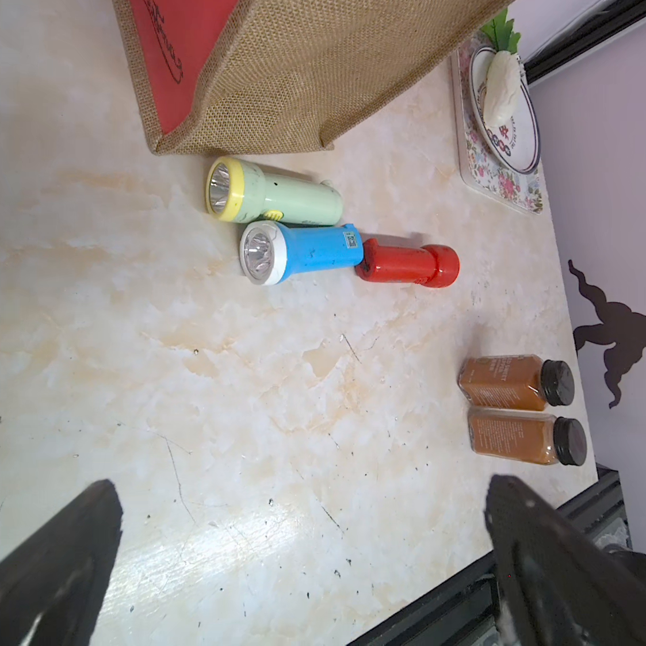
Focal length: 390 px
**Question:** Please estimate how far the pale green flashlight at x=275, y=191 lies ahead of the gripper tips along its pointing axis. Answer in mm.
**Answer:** 243 mm in the pointing direction.

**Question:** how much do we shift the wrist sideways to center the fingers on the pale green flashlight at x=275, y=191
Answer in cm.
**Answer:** Roughly 1.9 cm left for the pale green flashlight at x=275, y=191.

